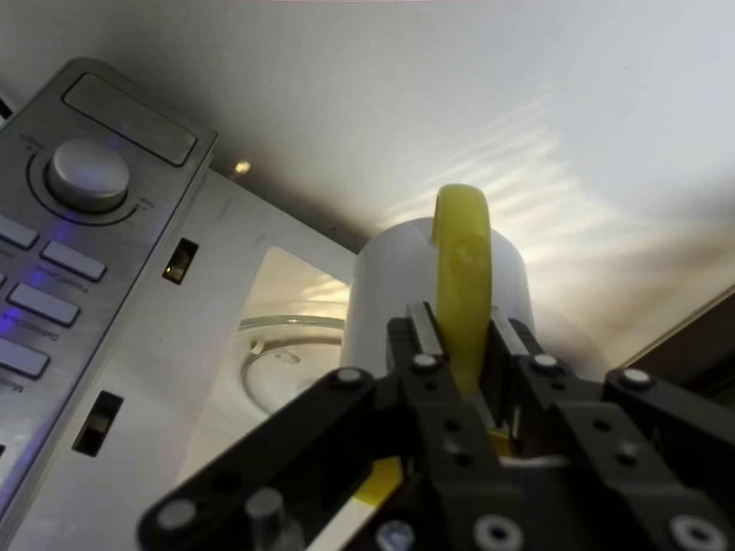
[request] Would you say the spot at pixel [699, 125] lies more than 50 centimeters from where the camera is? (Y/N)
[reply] N
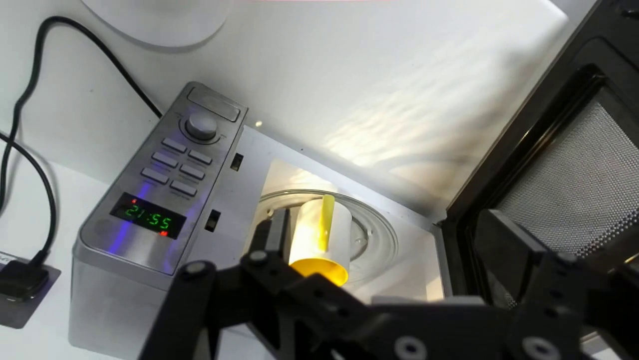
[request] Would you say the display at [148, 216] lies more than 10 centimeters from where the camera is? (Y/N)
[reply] Y
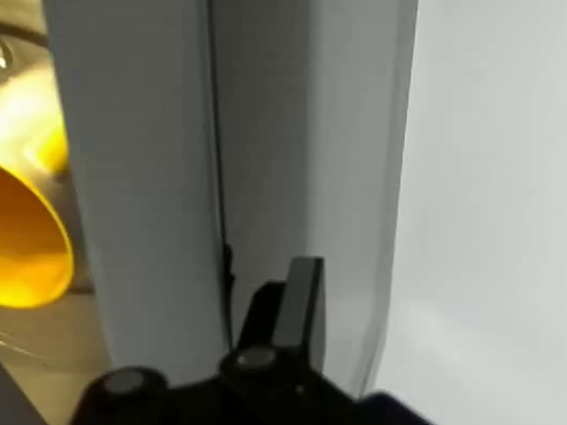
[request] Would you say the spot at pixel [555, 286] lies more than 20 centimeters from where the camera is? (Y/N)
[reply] Y
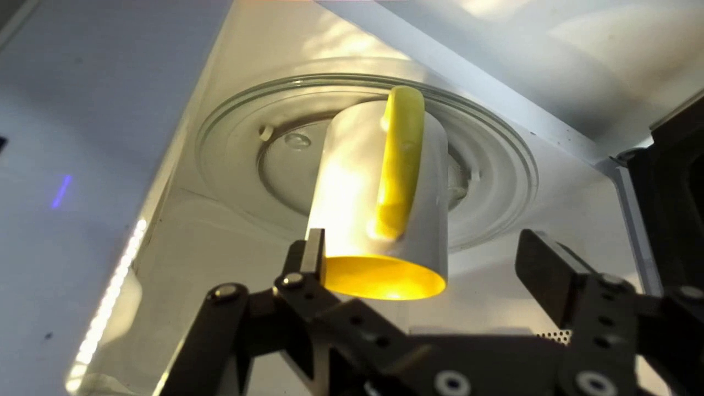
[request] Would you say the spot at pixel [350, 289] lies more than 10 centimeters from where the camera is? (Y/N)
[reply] Y
